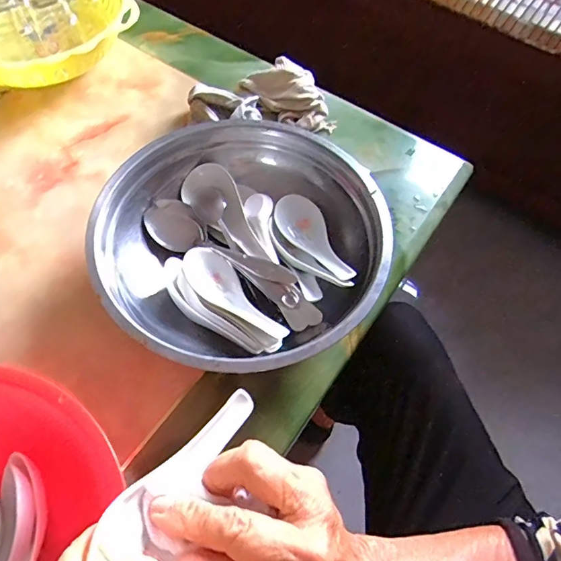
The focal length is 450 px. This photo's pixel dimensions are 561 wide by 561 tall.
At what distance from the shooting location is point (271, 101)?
0.549 m

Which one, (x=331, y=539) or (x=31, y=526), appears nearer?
(x=331, y=539)

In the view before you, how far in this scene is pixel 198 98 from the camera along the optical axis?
54.0 centimetres

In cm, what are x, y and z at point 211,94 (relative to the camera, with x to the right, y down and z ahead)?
(-8.2, -22.4, 54.1)

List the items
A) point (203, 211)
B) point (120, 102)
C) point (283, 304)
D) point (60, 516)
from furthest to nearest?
point (120, 102)
point (203, 211)
point (283, 304)
point (60, 516)

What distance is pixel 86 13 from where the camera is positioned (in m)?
0.586

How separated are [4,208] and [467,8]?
0.838 meters

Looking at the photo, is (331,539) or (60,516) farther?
(60,516)

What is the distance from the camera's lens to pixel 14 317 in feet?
1.379

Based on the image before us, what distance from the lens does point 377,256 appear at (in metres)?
0.408

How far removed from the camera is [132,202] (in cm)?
43.6

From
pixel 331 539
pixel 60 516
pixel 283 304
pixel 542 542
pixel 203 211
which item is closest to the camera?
pixel 331 539

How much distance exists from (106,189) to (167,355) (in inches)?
6.67

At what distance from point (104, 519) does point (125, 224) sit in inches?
10.92

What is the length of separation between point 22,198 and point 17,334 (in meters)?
0.165

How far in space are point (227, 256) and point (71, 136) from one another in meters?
0.269

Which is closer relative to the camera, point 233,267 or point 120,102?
point 233,267

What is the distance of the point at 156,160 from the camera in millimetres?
447

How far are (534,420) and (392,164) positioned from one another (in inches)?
29.47

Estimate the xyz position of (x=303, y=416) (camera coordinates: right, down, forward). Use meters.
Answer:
(0.020, 0.119, 0.395)

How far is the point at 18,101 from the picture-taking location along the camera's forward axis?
56.4 centimetres

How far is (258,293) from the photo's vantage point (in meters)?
0.417

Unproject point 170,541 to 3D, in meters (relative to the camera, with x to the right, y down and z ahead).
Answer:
(-0.053, 0.127, 0.222)
